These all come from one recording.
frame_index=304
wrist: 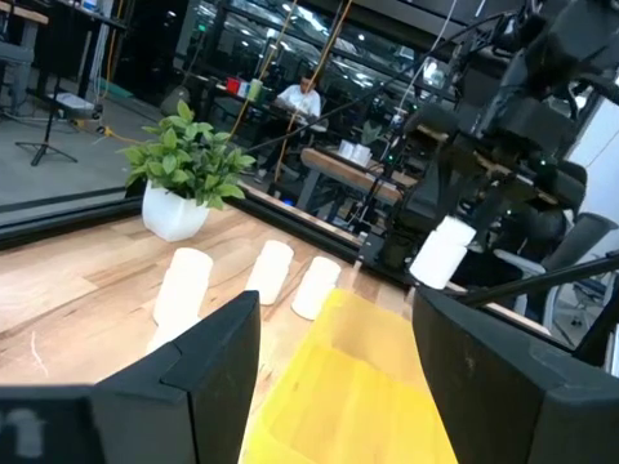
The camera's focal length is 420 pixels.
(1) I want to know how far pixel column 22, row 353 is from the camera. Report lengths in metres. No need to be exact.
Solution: 0.3 m.
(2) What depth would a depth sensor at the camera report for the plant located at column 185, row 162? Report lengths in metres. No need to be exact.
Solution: 0.5 m.
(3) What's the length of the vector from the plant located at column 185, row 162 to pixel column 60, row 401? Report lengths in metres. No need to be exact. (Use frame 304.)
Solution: 0.5 m.
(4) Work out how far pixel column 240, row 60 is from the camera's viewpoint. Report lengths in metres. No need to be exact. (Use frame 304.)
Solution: 3.7 m.
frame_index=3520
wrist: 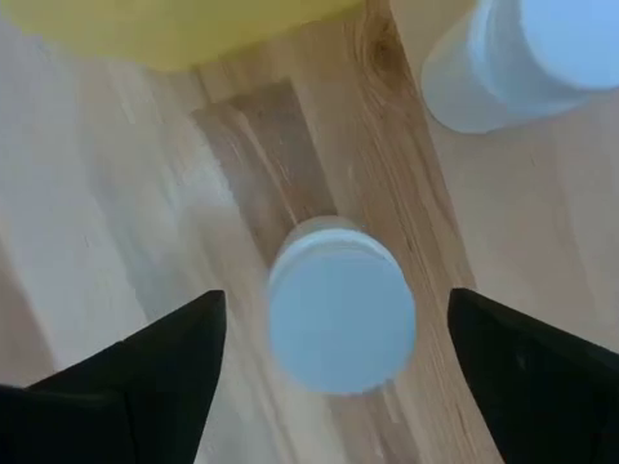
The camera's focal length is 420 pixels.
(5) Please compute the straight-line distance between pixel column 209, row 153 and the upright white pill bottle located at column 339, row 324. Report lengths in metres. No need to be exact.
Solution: 0.1 m.
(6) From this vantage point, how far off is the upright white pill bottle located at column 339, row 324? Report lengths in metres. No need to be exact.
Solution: 0.1 m.
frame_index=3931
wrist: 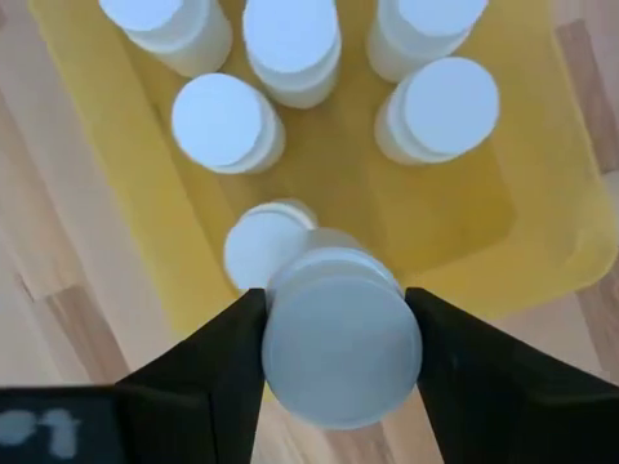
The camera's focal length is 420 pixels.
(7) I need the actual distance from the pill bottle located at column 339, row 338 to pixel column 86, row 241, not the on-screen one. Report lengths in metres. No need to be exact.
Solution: 0.2 m.
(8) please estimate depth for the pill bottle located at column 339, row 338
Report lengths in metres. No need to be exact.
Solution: 0.1 m.
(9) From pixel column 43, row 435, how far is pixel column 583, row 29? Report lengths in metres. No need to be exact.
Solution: 0.3 m.
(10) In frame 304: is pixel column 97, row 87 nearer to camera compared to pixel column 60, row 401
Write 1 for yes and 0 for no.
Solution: 0
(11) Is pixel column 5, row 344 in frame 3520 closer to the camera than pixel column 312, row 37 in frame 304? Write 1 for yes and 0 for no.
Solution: 1
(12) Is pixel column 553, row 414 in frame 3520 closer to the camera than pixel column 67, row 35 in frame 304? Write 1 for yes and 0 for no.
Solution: 1
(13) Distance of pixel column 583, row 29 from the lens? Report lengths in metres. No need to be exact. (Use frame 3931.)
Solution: 0.2 m.
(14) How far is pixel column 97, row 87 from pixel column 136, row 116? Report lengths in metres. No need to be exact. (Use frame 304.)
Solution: 0.5 m.
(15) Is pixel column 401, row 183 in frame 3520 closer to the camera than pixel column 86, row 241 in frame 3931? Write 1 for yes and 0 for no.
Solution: 1
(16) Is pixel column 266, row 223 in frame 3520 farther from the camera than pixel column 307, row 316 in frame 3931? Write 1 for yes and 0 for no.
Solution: 1
